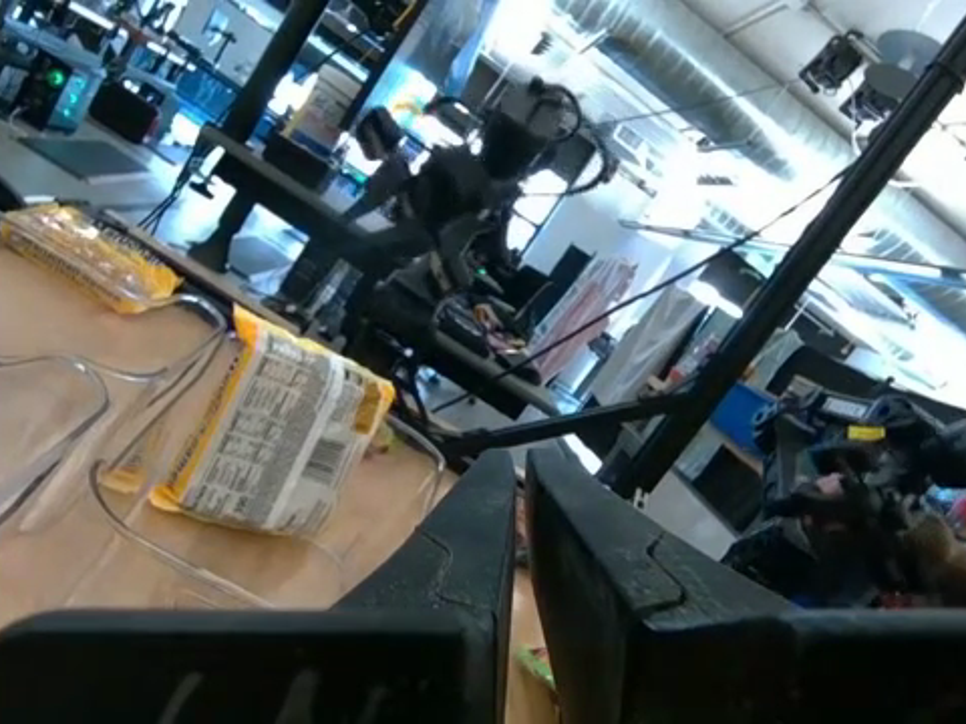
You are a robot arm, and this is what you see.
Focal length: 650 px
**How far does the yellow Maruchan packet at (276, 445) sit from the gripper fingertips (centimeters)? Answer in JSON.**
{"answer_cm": 28.5}

